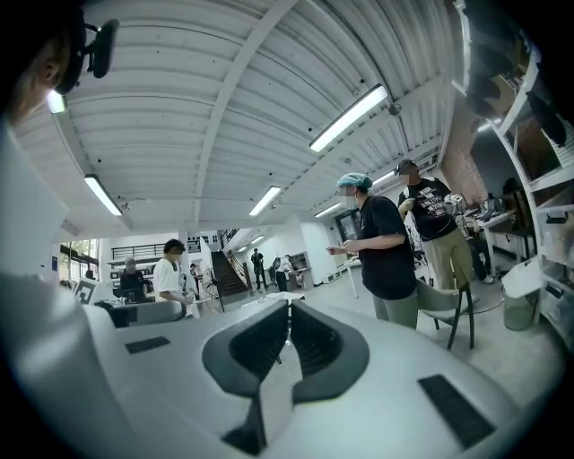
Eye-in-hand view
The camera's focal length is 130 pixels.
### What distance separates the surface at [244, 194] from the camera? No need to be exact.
323 centimeters

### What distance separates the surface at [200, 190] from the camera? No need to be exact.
225 centimeters

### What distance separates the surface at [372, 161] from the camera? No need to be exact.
305 centimeters

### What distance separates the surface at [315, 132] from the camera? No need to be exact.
191 centimeters

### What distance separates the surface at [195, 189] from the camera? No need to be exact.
243 centimeters

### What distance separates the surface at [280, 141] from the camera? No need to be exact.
196 centimeters

